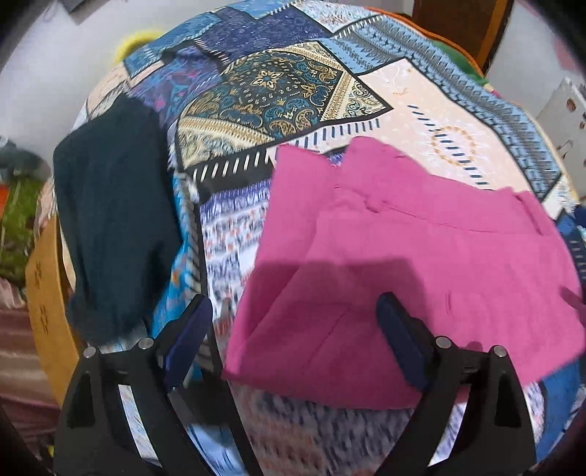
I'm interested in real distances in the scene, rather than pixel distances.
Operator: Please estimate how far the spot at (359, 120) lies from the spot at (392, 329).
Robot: 0.215m
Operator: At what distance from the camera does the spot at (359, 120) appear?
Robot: 0.217m
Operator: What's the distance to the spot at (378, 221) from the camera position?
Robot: 0.133m
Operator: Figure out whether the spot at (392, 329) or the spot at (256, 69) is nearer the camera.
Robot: The spot at (392, 329)
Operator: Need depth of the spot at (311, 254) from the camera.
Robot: 0.127m
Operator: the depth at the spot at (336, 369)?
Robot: 0.093m
